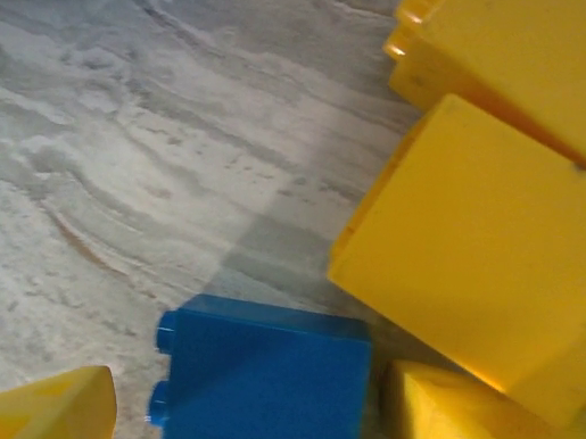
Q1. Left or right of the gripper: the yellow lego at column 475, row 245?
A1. right

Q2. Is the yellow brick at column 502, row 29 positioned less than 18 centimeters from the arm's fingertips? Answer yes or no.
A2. yes

